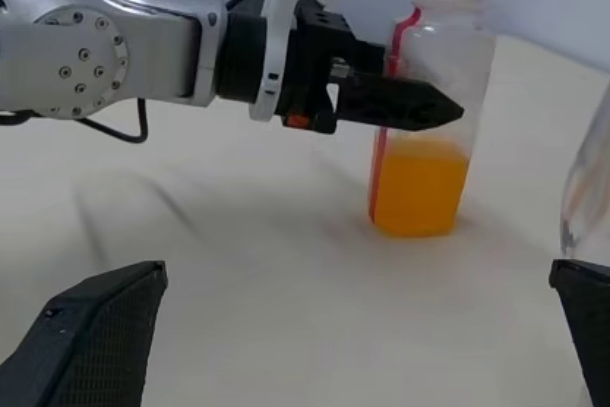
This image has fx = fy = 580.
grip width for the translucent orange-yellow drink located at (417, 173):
5.8 cm
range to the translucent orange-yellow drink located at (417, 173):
35.1 cm
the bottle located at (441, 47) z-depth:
31.5 cm
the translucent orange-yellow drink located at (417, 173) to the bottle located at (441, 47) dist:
7.5 cm
